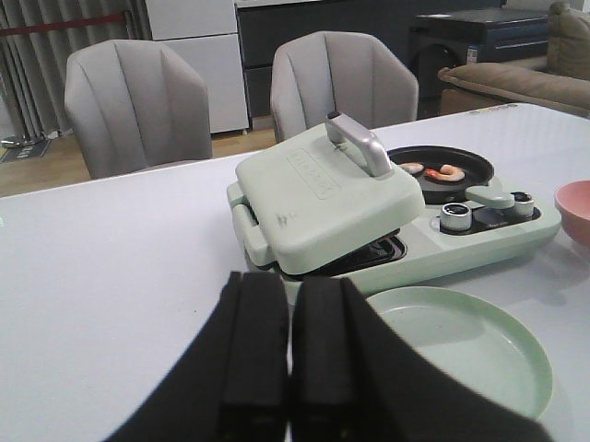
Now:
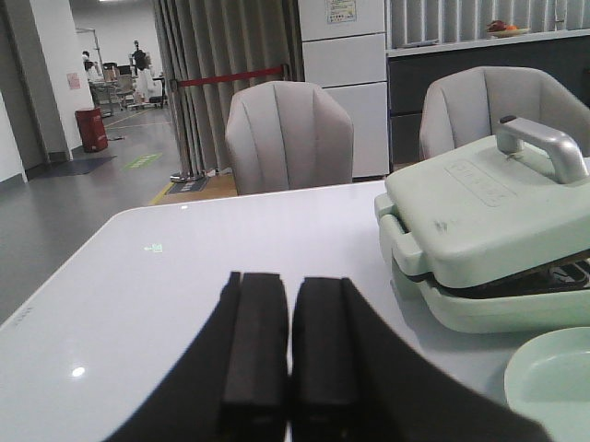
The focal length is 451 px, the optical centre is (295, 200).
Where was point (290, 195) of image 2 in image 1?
[146, 177]
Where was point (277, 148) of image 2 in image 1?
[126, 114]
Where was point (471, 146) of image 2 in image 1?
[307, 134]
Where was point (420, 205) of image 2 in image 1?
[266, 198]
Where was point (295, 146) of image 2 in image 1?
[147, 111]
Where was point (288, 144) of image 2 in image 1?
[138, 108]
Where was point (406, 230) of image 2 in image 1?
[255, 220]
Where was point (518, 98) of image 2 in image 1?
[354, 63]
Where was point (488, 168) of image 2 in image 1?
[320, 158]
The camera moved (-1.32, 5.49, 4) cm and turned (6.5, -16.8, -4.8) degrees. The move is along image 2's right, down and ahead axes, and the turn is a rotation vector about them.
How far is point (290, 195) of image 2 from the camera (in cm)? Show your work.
In image 1: (146, 177)
Lens distortion: small
Corrected for the turn = (146, 177) rotated by (-6.5, 16.8, 4.8) degrees = (284, 222)
Disparity in y = 222 - 195 = 27 px
Pixels from centre = 222 - 200 = 22 px
Depth = (focal length * move down - pixels from centre * move ahead) / disparity = (451 * 5.49 - 22 * 4) / 27 = (2475.99 - 88) / 27 = 2387.99 / 27 = 88.4 cm
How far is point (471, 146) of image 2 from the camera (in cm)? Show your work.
In image 1: (307, 134)
Lens distortion: small
Corrected for the turn = (307, 134) rotated by (-6.5, 16.8, 4.8) degrees = (447, 191)
Disparity in y = 191 - 146 = 45 px
Pixels from centre = 191 - 200 = -9 px
Depth = (focal length * move down - pixels from centre * move ahead) / disparity = (451 * 5.49 - (-9) * 4) / 45 = (2475.99 - (-36)) / 45 = 2511.99 / 45 = 55.8 cm
